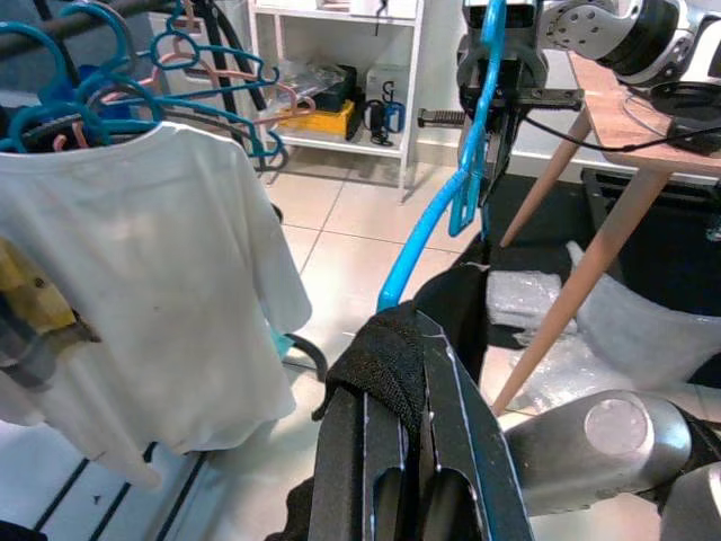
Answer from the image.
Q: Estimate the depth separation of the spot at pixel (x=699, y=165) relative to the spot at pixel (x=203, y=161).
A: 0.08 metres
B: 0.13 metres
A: B
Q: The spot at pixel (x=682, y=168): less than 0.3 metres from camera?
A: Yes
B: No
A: B
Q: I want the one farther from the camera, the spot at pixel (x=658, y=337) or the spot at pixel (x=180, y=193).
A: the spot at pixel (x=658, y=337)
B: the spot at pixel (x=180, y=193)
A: A
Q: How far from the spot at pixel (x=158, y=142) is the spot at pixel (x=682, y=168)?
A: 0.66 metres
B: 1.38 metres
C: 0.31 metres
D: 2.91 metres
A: A
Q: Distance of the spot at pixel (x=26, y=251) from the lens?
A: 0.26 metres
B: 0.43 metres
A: B
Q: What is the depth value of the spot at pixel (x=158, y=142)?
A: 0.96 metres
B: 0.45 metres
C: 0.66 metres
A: B
